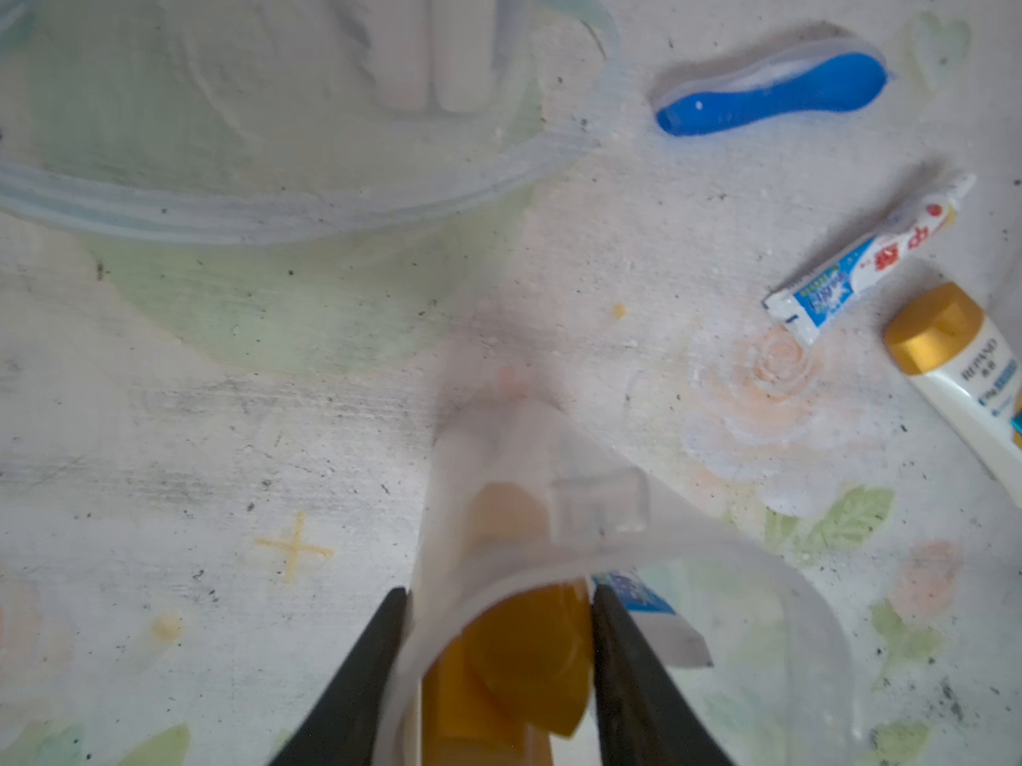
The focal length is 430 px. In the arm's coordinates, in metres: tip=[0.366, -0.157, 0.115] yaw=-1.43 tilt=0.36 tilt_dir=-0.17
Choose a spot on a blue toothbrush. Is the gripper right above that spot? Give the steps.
Blue toothbrush: pixel (773, 94)
Going straight down, the gripper lands at: (505, 614)
Error right in the image ≈ 0.129 m
Error up in the image ≈ 0.149 m
Image right, in the arm's axes = (cos(yaw), sin(yaw)) = (cos(-1.43), sin(-1.43)) = (0.140, -0.990)
Image up, in the arm's axes = (-sin(yaw), cos(yaw)) = (0.990, 0.140)
Move = error right × image right + error up × image up = 0.129 × (0.140, -0.990) + 0.149 × (0.990, 0.140) = (0.166, -0.107) m
Target = tip + move = (0.366, -0.157) + (0.166, -0.107) = (0.532, -0.264) m
Length of the move = √(0.166² + (-0.107)²) = 0.197 m
Lined up (within 0.02 m)? 0.197 ≥ 0.02, so no
